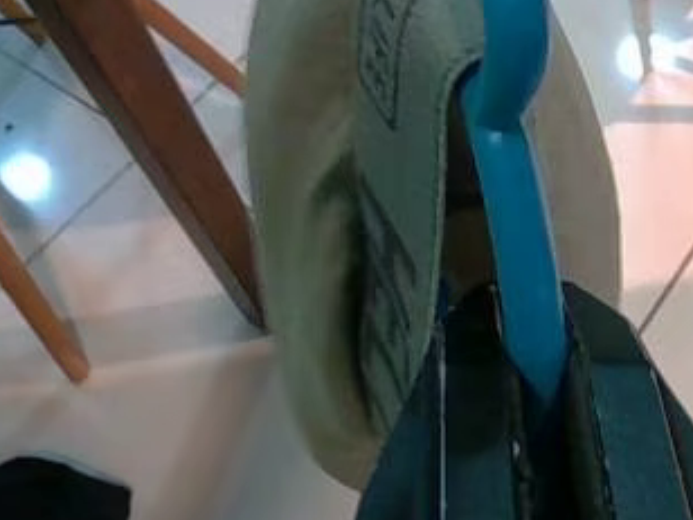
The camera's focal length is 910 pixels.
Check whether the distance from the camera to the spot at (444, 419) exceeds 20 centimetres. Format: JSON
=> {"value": false}
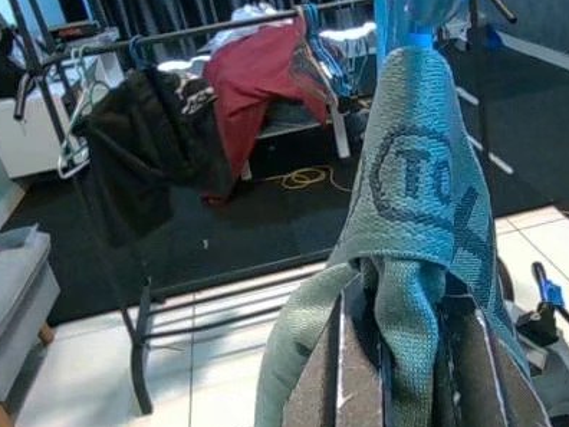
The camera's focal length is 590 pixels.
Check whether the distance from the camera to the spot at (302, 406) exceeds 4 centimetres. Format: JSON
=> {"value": true}
